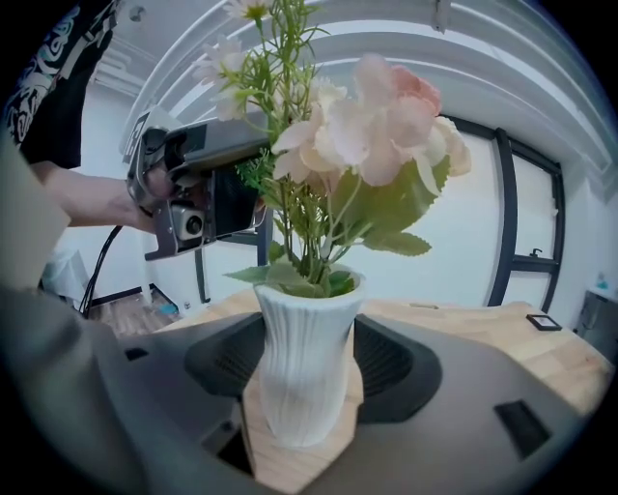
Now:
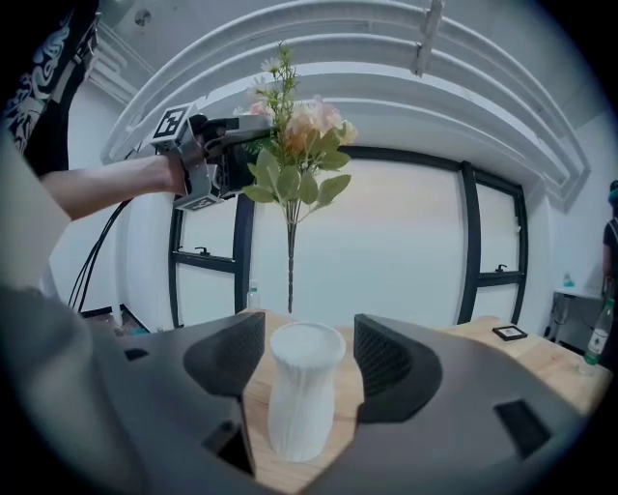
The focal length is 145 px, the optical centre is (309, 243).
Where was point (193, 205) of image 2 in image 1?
moved
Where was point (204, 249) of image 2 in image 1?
hidden
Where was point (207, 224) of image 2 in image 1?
hidden
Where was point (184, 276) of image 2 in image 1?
[210, 251]
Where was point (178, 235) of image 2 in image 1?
hidden
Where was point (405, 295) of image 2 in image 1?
[434, 271]
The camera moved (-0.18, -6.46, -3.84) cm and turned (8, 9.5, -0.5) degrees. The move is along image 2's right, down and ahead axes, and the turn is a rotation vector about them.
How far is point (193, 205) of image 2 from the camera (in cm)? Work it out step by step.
In image 1: it moved, so can't triangulate
Depth by eye ≈ 16.7 cm
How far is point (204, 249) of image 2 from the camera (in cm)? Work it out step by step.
In image 1: hidden, so can't triangulate
Depth by eye ≈ 114.3 cm
